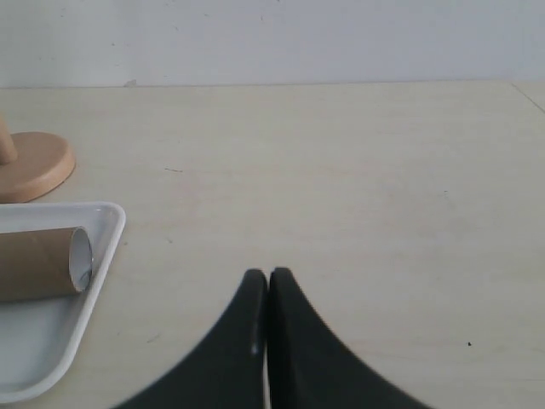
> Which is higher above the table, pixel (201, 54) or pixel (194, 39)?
Pixel (194, 39) is higher.
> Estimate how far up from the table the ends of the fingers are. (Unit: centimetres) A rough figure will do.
I'd estimate 17 centimetres.
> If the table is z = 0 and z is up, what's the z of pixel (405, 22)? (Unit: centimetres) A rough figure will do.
It's 9 centimetres up.
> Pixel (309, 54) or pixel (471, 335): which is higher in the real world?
Pixel (309, 54) is higher.
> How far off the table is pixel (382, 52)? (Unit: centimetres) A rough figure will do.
It's 5 centimetres up.
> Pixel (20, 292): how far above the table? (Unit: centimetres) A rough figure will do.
It's 2 centimetres up.
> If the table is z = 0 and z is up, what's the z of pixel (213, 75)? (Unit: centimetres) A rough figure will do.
Its height is 2 centimetres.
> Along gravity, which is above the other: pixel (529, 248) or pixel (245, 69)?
It's pixel (245, 69).
